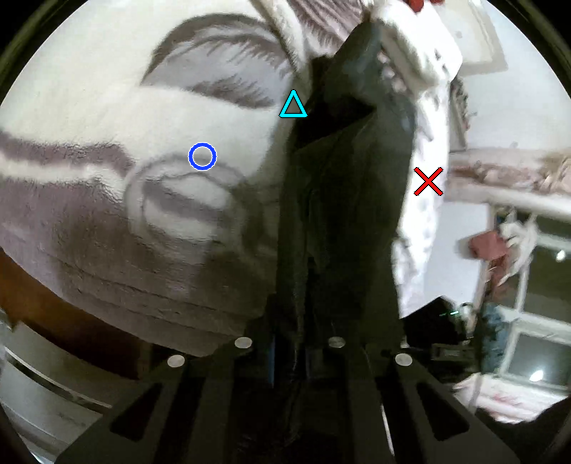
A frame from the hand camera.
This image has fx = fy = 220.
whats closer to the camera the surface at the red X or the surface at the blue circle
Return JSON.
{"result": "surface at the blue circle"}

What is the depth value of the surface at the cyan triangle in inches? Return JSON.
{"result_in": 7.4}

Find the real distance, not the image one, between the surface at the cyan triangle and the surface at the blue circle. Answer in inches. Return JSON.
{"result_in": 4.2}

